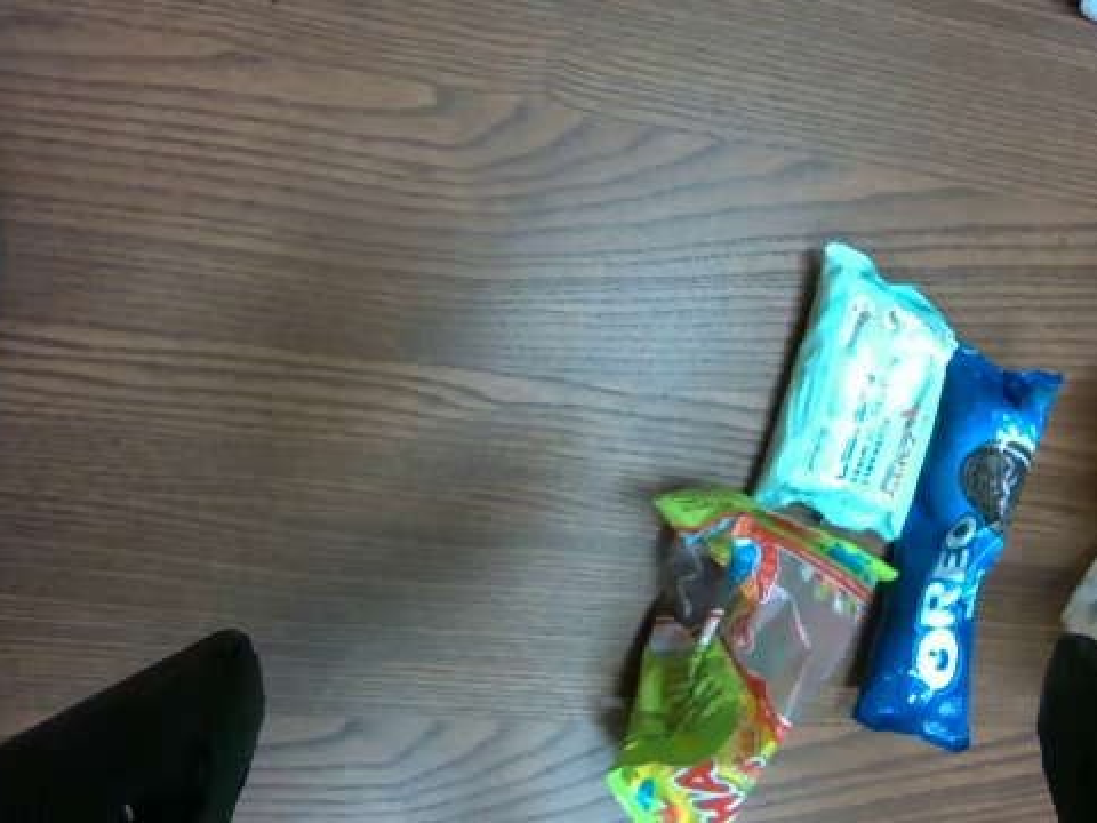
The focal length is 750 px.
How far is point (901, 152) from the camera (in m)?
0.369
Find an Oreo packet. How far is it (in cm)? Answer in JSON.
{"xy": [995, 403], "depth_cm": 34.3}
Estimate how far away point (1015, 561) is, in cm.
39.7
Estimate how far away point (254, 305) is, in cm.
31.6
